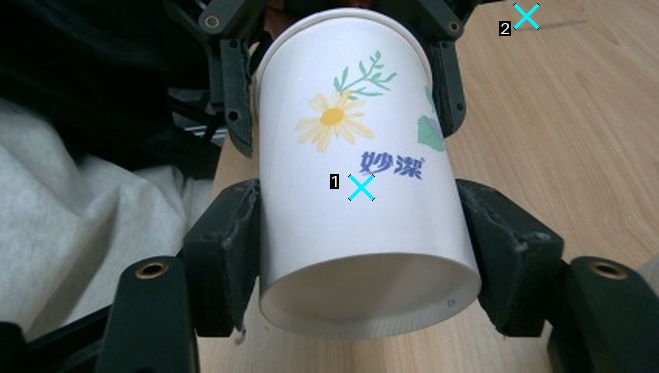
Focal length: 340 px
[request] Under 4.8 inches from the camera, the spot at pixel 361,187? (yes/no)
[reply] yes
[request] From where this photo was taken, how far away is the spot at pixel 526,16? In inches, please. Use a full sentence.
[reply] From where the picture was taken, the spot at pixel 526,16 is about 15.0 inches away.
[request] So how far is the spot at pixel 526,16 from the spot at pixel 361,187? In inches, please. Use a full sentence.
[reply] In the real scene, the spot at pixel 526,16 and the spot at pixel 361,187 are separated by 16.7 inches, point to point.
